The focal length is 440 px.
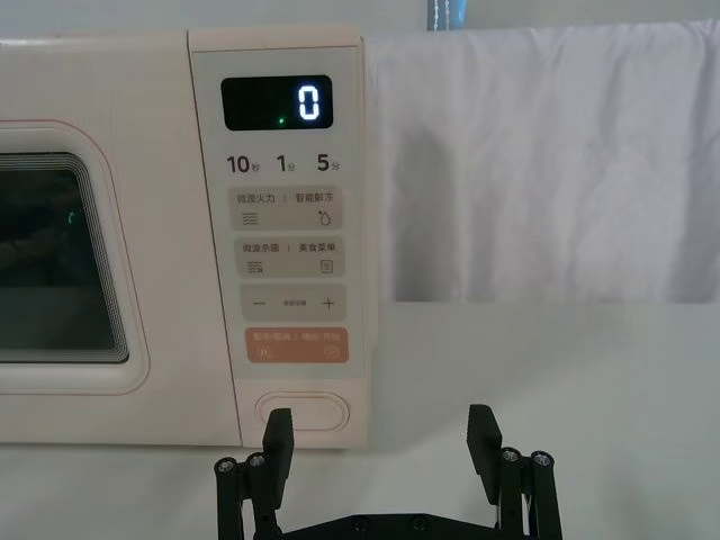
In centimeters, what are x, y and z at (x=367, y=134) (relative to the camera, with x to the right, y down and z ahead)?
(0.4, -7.0, 22.4)

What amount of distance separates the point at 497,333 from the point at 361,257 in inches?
10.46

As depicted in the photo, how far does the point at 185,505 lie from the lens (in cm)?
25.8

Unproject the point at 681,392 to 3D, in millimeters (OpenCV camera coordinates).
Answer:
(260, 97, 355)

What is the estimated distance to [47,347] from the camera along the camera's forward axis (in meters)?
0.271

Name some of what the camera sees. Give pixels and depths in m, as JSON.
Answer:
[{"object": "button", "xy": [302, 411], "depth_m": 0.271}]

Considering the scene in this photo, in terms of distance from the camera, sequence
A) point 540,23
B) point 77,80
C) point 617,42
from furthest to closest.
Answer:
point 540,23 → point 617,42 → point 77,80

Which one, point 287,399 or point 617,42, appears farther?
point 617,42

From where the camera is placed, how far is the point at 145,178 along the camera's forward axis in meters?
0.226

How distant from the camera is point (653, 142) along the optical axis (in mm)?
521

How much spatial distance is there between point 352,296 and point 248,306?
0.059 metres

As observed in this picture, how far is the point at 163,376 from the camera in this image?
26.8 cm

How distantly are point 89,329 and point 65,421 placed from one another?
0.071m

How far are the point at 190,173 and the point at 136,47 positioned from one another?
0.061 metres

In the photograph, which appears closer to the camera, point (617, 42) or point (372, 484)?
point (372, 484)

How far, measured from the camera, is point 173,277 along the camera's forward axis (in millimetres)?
245

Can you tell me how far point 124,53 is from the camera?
0.205 metres

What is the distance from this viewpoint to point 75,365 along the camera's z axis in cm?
27.3
